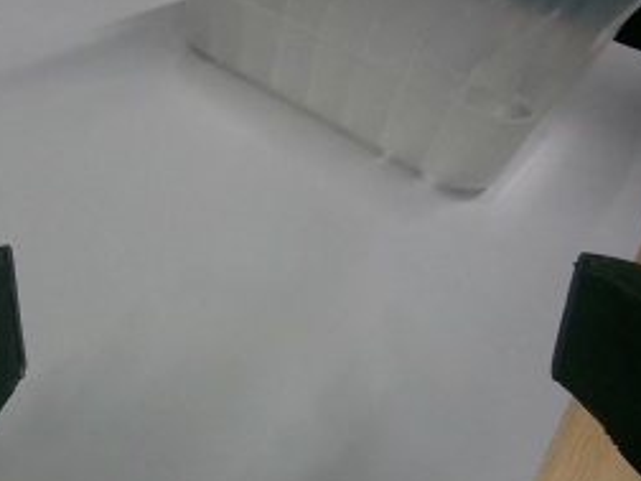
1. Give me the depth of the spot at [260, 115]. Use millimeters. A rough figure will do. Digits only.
319
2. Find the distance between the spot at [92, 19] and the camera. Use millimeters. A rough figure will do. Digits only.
362
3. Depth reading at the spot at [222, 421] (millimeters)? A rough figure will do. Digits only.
183
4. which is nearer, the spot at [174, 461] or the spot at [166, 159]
spot at [174, 461]
